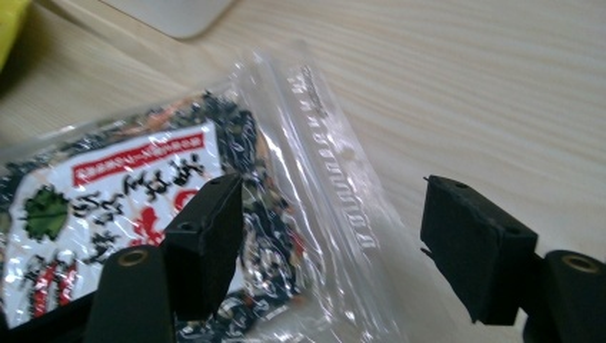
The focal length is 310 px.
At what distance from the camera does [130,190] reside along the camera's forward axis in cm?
16.8

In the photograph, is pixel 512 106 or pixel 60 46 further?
pixel 60 46

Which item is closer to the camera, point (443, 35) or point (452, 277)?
point (452, 277)

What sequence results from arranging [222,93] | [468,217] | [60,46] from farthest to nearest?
[60,46], [222,93], [468,217]

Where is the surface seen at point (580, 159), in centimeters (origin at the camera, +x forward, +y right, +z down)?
(16.8, 15.1, -0.7)

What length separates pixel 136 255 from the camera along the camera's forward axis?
0.065 meters

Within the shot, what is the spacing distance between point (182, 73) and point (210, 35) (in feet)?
0.127

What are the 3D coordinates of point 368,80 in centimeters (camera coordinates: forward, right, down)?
(20.1, 4.2, -5.9)

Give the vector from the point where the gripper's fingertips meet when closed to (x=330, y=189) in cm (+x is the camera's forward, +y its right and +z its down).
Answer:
(6.1, 0.7, 0.3)

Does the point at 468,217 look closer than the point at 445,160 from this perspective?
Yes

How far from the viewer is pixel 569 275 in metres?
0.058

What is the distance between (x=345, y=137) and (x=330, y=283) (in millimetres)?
83

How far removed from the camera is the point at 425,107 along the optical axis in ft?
0.621

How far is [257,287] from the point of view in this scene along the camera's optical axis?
14.6 cm

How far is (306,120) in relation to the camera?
0.631ft

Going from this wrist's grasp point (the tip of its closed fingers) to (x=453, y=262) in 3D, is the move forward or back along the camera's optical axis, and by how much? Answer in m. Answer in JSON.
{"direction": "back", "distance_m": 0.029}

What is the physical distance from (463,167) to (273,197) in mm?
106

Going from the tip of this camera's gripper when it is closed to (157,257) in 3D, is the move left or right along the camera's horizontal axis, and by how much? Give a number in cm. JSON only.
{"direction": "left", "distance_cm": 3.9}

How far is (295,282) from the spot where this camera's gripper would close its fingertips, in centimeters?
6.0

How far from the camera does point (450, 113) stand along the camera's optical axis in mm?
186

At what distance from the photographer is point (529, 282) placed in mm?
67

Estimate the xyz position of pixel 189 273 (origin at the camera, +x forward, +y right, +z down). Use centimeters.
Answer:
(6.7, -2.5, 2.2)

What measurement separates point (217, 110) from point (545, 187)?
189 millimetres

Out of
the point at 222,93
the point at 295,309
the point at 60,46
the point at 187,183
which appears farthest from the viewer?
the point at 60,46

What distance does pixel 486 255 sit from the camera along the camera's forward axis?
70 millimetres

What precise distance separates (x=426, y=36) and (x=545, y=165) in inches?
4.31

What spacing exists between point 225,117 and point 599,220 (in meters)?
0.207
